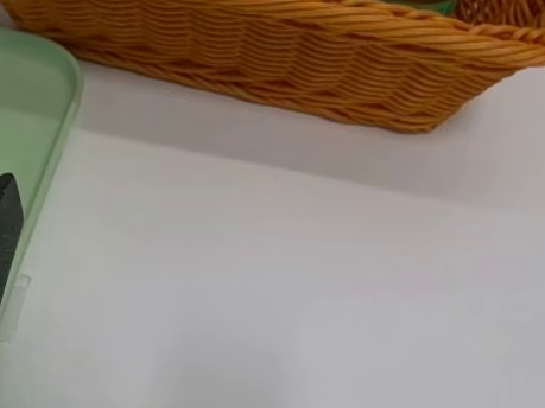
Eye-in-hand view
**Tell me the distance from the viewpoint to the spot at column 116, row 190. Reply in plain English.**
About 34 centimetres.

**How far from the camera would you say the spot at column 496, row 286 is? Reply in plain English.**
The camera is 35 centimetres from the spot at column 496, row 286.

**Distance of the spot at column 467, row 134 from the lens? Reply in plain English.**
It's about 41 centimetres away.

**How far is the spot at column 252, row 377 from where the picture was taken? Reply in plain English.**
The camera is 30 centimetres from the spot at column 252, row 377.

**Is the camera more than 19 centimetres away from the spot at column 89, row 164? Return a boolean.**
True

